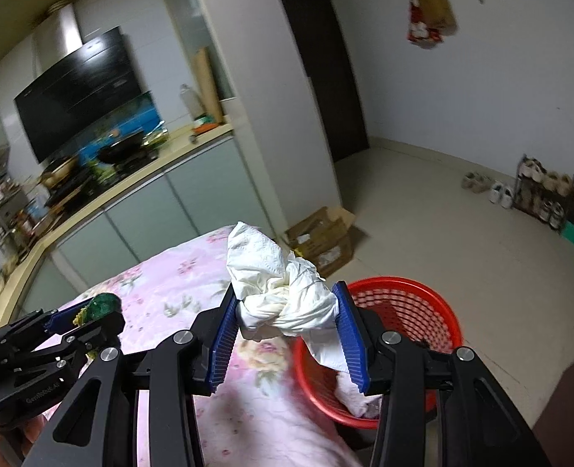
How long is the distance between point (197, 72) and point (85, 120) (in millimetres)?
770

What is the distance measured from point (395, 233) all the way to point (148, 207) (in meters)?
1.31

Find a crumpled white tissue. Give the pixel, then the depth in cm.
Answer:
(282, 291), 10.8 cm

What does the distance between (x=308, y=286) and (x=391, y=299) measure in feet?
0.96

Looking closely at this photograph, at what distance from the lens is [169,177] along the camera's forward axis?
3.667ft

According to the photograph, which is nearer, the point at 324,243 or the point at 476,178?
the point at 324,243

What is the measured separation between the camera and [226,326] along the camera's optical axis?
9.0 cm

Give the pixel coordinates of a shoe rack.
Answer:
(539, 191)

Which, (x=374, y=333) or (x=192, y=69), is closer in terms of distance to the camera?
(x=374, y=333)

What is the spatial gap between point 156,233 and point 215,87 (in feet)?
2.57

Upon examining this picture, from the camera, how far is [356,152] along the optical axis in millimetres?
2342

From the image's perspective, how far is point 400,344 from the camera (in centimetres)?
7.1

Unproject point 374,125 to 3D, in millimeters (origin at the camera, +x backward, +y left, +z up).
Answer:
(-2202, -840, 1032)

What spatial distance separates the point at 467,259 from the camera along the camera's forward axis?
102.9 cm

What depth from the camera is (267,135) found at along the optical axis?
98.5cm

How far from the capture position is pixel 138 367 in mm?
65

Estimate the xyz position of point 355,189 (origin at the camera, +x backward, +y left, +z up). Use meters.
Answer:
(-1.815, -0.501, 0.321)

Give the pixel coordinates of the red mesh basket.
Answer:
(410, 303)

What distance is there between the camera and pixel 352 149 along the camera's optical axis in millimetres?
2309

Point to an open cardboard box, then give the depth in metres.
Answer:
(323, 237), 1.149 metres
